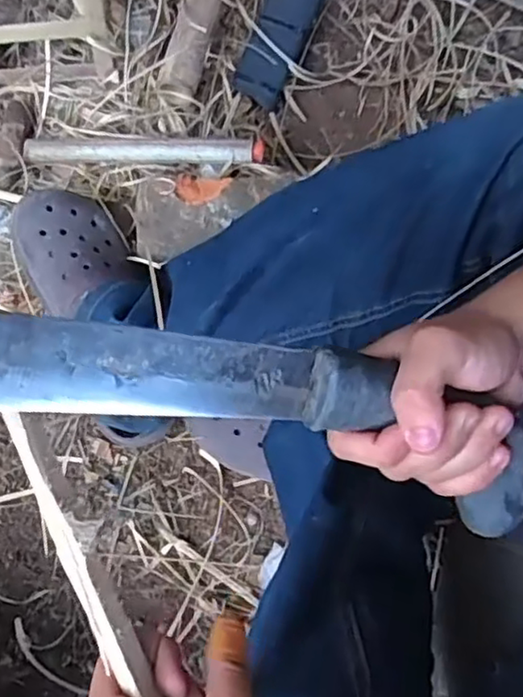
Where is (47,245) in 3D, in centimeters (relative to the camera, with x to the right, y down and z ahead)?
(-21.7, -10.4, 60.9)

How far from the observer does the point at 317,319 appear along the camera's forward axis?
518 millimetres

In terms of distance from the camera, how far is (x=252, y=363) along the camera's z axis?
288 mm

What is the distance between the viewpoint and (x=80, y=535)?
9.95 inches

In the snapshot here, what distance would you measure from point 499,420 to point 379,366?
60 mm

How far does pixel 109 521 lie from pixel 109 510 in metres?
0.011

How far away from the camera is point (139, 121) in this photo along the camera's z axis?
0.697 m

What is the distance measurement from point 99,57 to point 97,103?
0.165ft

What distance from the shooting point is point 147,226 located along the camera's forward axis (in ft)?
2.083

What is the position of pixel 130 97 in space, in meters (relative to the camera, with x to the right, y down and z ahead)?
(-0.150, -0.281, 0.689)

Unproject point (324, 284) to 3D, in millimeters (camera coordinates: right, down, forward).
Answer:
(43, -52, 514)

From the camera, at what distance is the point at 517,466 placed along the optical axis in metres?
0.335

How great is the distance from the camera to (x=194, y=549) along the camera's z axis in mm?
652

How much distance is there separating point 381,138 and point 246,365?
568 millimetres

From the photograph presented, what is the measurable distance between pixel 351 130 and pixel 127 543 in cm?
52.9

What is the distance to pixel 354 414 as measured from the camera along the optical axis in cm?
29.8

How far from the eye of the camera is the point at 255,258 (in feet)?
1.758
